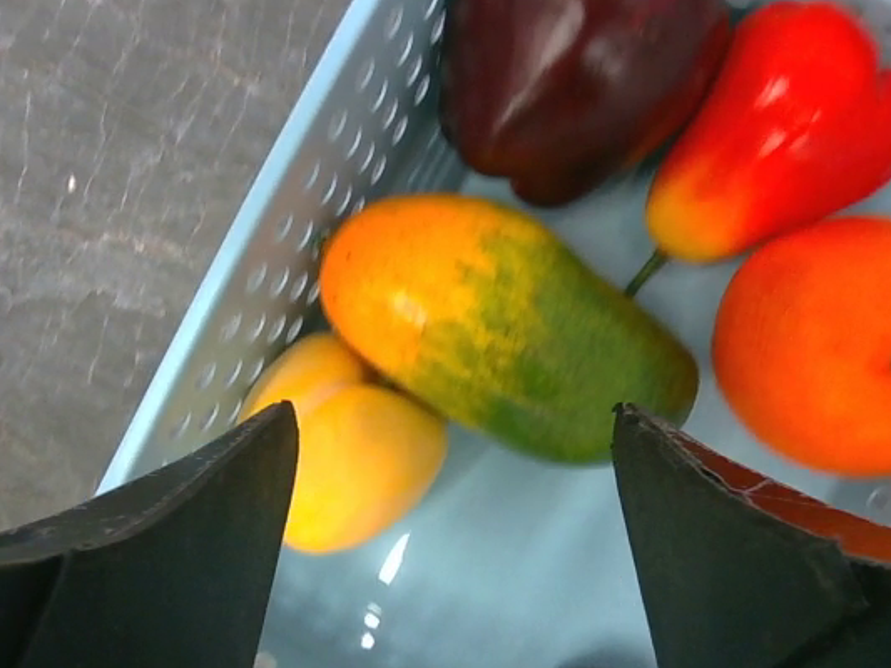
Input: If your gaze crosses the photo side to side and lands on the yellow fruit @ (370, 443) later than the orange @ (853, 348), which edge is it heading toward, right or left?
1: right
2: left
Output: 2
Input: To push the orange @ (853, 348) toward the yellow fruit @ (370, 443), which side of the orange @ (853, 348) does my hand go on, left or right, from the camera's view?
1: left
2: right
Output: 2
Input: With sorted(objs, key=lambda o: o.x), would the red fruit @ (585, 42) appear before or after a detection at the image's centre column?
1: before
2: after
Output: 2
